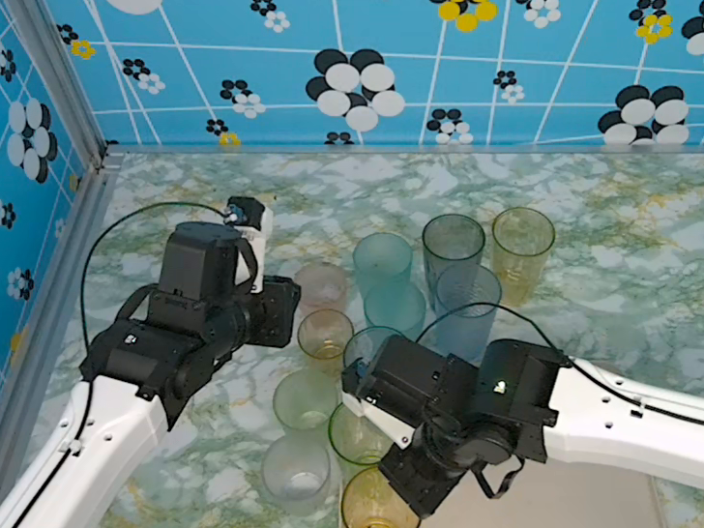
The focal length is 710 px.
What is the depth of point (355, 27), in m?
1.093
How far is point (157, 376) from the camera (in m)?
0.528
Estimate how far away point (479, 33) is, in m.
1.096
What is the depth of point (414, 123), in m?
1.242
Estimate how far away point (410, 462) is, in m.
0.655
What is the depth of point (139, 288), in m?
0.598
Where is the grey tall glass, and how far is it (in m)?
(450, 240), 0.980 m
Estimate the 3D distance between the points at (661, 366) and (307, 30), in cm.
71.2
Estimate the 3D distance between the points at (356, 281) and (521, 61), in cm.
45.1
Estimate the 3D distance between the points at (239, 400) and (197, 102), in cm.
52.0
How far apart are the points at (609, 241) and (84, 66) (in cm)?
87.7
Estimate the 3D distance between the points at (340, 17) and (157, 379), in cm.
70.1
